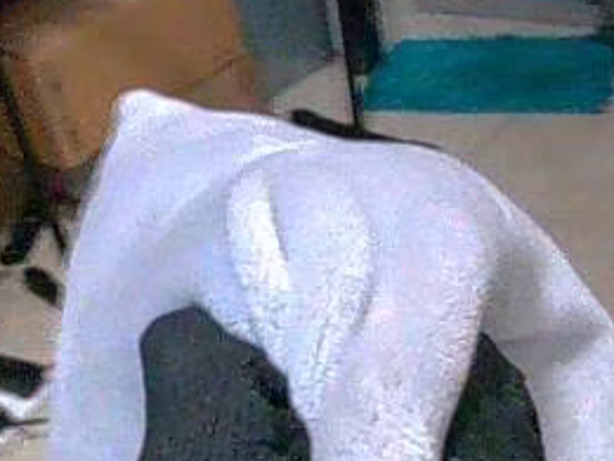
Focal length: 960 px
### How far does the camera sit from the spot at column 327, row 315?
[1] 7 centimeters [2] 1 centimeter [3] 2 centimeters [4] 4 centimeters
1

### Would the spot at column 379, row 355 be more than 2.8 centimeters from the camera in this shot?
[1] No [2] Yes
2

### What's the length of the vector from the spot at column 310, row 204 to the spot at column 376, row 273? A rough figure will do.
1 centimeter.

